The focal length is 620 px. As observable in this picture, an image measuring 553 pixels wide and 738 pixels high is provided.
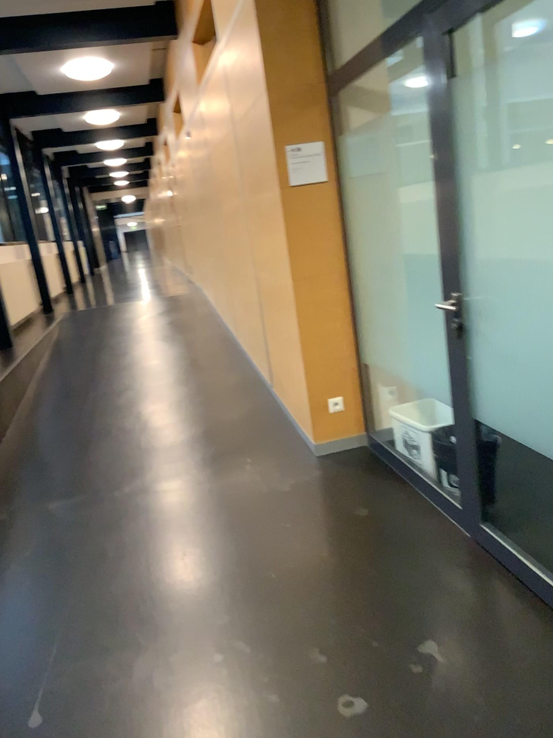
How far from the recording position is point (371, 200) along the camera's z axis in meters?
3.47

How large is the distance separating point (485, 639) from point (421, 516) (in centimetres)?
85

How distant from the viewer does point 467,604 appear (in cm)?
219

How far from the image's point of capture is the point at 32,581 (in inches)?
109

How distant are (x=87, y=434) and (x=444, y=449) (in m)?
2.72

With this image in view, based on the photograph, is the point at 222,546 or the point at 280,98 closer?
the point at 222,546

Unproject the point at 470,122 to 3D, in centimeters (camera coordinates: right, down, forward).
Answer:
(65, -83, 208)

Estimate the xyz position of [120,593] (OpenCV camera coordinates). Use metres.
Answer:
(-0.64, 0.92, 2.56)

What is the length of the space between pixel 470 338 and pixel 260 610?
128 centimetres

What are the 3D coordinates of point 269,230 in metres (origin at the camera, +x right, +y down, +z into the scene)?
(-0.05, -0.85, 3.82)

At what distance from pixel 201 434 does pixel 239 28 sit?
2.51m

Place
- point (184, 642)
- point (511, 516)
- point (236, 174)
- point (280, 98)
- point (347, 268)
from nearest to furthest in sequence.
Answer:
1. point (184, 642)
2. point (511, 516)
3. point (280, 98)
4. point (347, 268)
5. point (236, 174)

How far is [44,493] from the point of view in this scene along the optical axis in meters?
3.68

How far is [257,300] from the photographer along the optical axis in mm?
4606

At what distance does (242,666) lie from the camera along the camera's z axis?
2.04 meters

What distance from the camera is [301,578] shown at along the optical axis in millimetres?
2486

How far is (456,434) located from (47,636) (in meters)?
1.77

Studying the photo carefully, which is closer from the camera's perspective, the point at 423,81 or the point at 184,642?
the point at 184,642

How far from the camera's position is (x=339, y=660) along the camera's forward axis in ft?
6.61

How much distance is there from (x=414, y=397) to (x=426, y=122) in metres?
1.32

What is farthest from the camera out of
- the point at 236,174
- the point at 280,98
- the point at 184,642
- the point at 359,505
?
the point at 236,174

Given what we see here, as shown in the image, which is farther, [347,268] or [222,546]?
[347,268]

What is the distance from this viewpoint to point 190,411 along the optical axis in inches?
186
